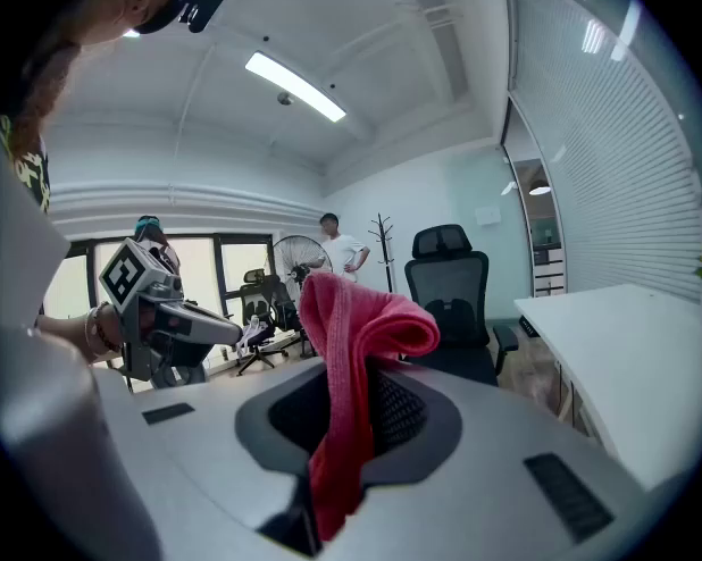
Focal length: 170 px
point <446, 206> to point <353, 116> dist (m) = 2.02
point <446, 206> depth (from camera) (m) = 1.99
point <259, 242> depth value (m) = 2.61
foreground pick, point <507, 312> vs point <353, 116> = point <507, 312>
point <460, 240> vs point <214, 233> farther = point <214, 233>
